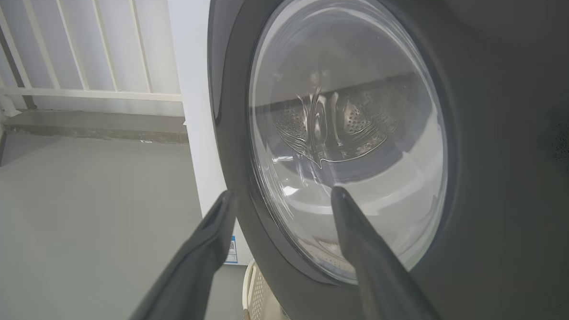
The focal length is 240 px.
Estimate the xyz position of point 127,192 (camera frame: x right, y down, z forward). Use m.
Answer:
(-0.590, 0.121, 0.913)

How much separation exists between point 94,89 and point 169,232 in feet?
3.15

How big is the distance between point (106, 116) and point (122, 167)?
18.52 inches

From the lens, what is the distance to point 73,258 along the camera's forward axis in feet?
2.17

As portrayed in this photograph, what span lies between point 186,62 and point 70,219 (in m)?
0.75

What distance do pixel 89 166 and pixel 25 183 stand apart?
0.22 meters

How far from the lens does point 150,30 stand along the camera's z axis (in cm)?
106.0

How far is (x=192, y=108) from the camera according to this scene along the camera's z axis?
43.7cm

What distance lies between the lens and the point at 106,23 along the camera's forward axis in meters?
1.05

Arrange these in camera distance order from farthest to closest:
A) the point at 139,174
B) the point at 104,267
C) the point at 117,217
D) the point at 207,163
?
the point at 139,174 → the point at 117,217 → the point at 104,267 → the point at 207,163

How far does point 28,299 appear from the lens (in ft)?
1.82

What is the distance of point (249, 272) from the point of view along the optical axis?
1.619ft

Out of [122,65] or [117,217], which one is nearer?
[117,217]

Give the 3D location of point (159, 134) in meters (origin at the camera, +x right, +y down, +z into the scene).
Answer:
(-0.630, -0.129, 1.223)

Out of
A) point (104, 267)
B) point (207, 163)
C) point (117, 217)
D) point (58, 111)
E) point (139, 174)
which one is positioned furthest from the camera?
point (58, 111)

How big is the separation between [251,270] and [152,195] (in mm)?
585

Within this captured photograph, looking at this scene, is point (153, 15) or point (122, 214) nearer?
point (122, 214)

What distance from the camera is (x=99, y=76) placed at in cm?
117.5

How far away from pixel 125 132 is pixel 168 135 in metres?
0.22

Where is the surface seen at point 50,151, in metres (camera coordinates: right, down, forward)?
(-1.137, -0.040, 1.154)

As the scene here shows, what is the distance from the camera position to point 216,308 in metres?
0.57

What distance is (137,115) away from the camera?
4.370ft
